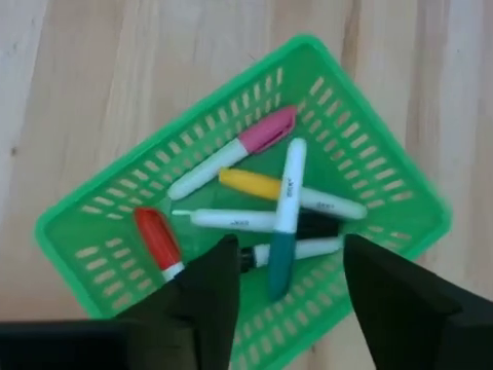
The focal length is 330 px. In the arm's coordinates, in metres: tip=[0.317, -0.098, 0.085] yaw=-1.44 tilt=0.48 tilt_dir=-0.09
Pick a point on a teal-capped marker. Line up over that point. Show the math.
Teal-capped marker: at (282, 228)
Going straight down, the gripper lands at: (261, 239)
Offset right in the image ≈ 0.010 m
Offset up in the image ≈ 0.006 m
Image right, in the arm's axes = (cos(yaw), sin(yaw)) = (cos(-1.44), sin(-1.44)) = (0.130, -0.991)
Image up, in the arm's axes = (-sin(yaw), cos(yaw)) = (0.991, 0.130)
Move = offset right × image right + offset up × image up = 0.010 × (0.130, -0.991) + 0.006 × (0.991, 0.130) = (0.007, -0.009) m
Goal = tip + move = (0.317, -0.098) + (0.007, -0.009) = (0.324, -0.107) m
Length of the move = √(0.007² + (-0.009)²) = 0.011 m
Lined up already (within 0.02 m)? 0.011 < 0.02, so yes
